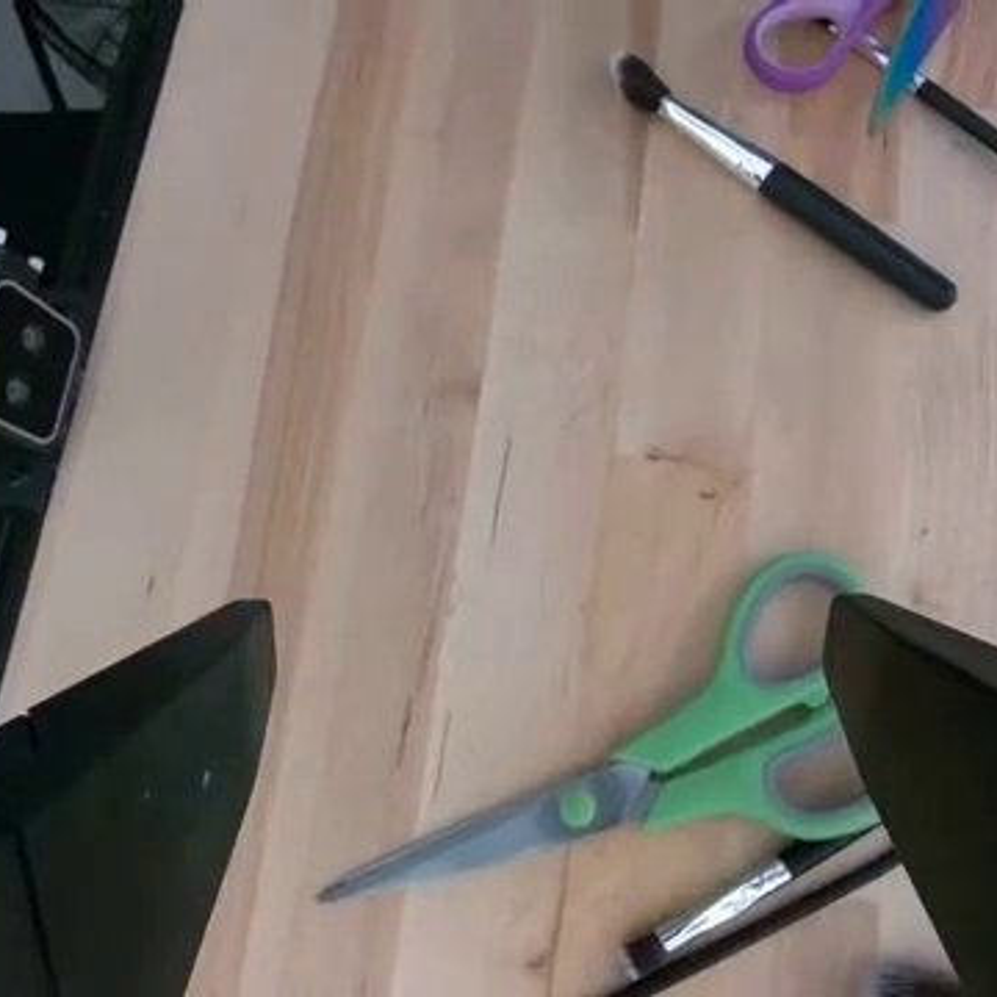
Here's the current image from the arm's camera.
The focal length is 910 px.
Q: the green scissors at x=654, y=790 less than 30 centimetres from the end effector fingertips
Write 1 for yes and 0 for no.
A: 1
Q: how far left-right is the brush at x=790, y=192 relative to the hand
Roughly is fine. Say it as you would aloud.
A: nine centimetres to the right
Q: tcp to the brush at x=790, y=192 along the approach axis, how far
Roughly is fine. Say it as you would aloud.
A: twenty-two centimetres
Q: How far up or down in the gripper frame must the TCP shift to be aligned with the brush at x=790, y=192? Roughly is fine. Say it as you would aloud.
A: four centimetres up
